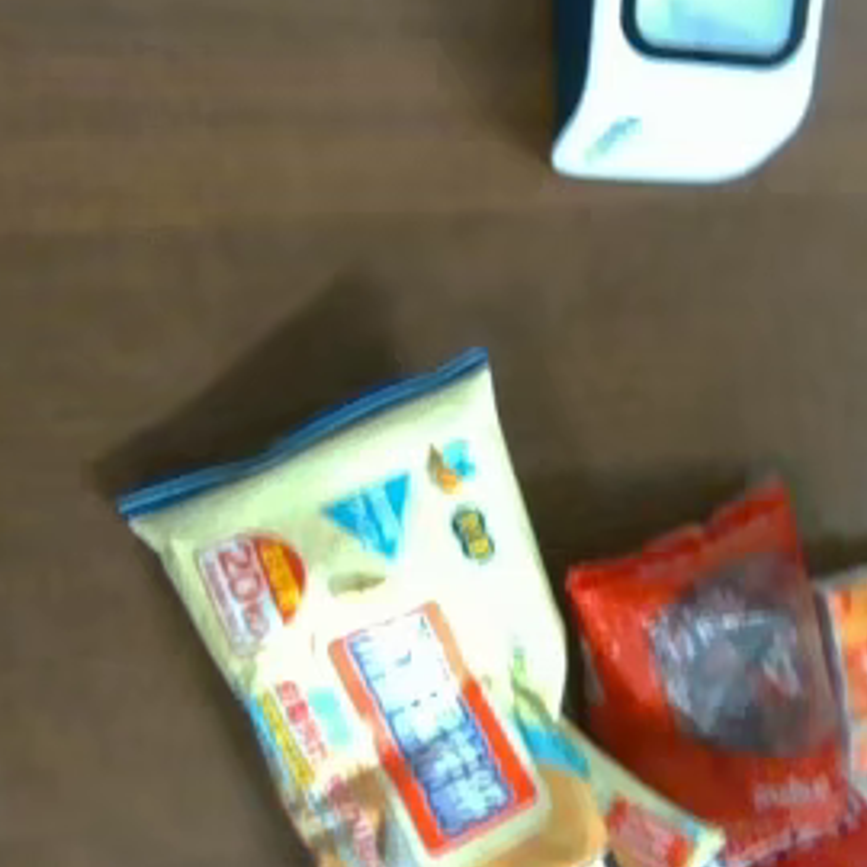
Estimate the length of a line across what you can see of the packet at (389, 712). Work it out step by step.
Physical size ~ 10.9 cm
Edge pixels: (274, 769), (560, 630)
Apparent size = sqrt((560 - 274)**2 + (769 - 630)**2) = 318 px
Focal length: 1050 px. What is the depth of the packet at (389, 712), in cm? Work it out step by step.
Depth = focal length * physical size / apparent size = 1050 * 10.9 / 318 = 36.0 cm
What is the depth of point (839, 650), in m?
0.41
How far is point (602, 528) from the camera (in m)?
0.42
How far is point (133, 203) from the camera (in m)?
0.39
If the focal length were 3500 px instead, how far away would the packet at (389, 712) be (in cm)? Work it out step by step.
Depth = focal length * physical size / apparent size = 3500 * 10.9 / 318 = 120.0 cm
